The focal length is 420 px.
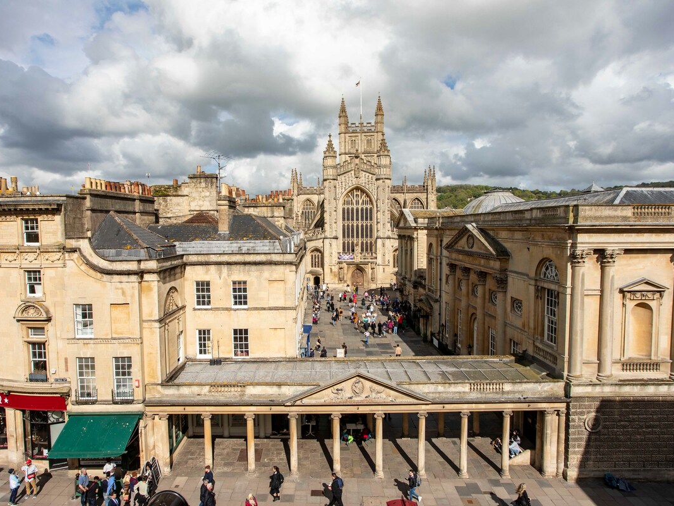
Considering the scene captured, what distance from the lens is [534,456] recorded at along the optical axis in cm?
2024

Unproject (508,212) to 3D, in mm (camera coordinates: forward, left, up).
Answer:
(24378, -9705, 2312)

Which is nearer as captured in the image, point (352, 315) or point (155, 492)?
point (155, 492)

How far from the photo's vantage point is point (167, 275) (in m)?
20.1

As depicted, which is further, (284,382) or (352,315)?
(352,315)

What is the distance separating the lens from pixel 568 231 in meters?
18.3

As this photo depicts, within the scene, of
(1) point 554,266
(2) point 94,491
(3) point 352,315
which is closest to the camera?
(2) point 94,491

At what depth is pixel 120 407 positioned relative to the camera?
18.8m

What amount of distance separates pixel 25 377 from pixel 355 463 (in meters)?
15.9

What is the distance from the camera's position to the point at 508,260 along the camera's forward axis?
24.1 metres

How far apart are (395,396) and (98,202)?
17.6 metres

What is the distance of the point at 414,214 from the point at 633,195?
31.7 meters

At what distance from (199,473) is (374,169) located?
2238 inches

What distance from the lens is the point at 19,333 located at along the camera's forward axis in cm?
1920

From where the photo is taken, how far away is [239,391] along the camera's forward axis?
18722 mm

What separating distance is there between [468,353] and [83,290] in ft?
80.0

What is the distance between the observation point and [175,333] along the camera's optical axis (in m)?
21.3

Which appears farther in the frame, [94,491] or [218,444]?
[218,444]

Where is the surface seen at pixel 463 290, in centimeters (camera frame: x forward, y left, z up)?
(3100, -913, -268)

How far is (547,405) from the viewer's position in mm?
18748

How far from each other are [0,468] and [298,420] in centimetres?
1422

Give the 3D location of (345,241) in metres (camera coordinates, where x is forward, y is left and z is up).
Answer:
(70.32, -1.42, 1.93)

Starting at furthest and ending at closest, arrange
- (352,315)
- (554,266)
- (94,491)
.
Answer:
(352,315)
(554,266)
(94,491)
